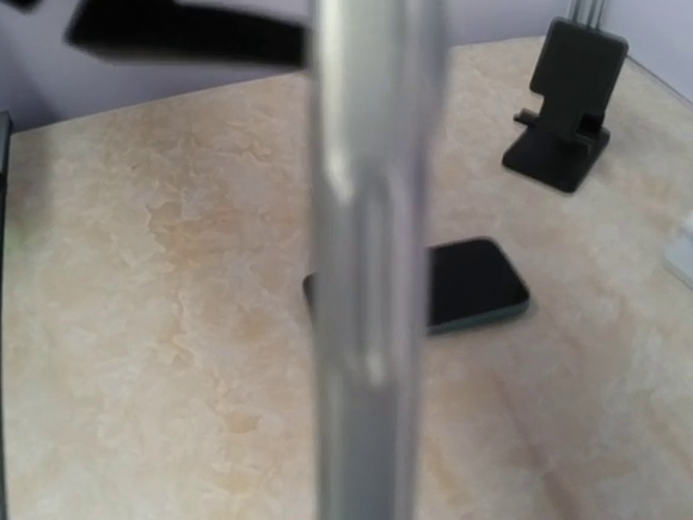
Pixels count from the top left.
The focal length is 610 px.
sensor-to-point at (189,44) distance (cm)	13
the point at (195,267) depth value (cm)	43
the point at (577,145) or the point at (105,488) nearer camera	point at (105,488)
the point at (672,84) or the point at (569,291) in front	point at (569,291)
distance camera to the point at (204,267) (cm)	43
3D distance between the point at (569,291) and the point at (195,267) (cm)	27
